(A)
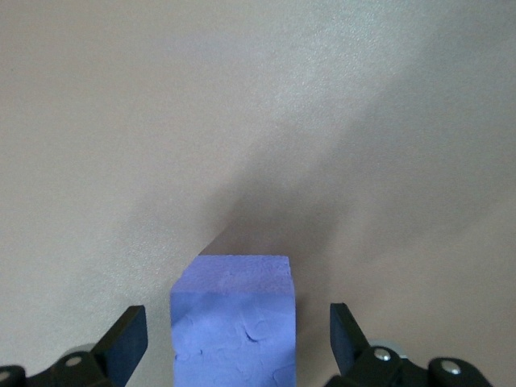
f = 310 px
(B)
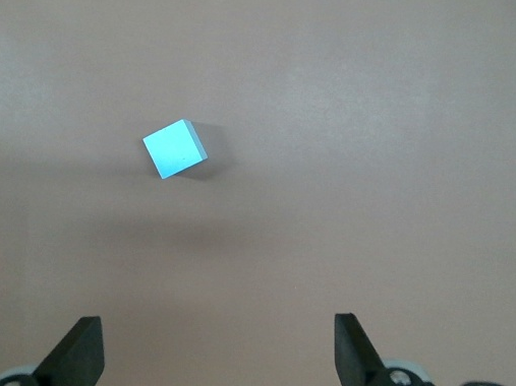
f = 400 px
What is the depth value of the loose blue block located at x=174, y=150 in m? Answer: 0.507 m.
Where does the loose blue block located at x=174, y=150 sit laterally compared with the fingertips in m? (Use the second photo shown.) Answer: My estimate is 0.077 m to the left.
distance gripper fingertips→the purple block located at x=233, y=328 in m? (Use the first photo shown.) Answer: Approximately 0.014 m.
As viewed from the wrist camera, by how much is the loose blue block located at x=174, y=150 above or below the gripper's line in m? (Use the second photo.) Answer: Jog 0.054 m up.
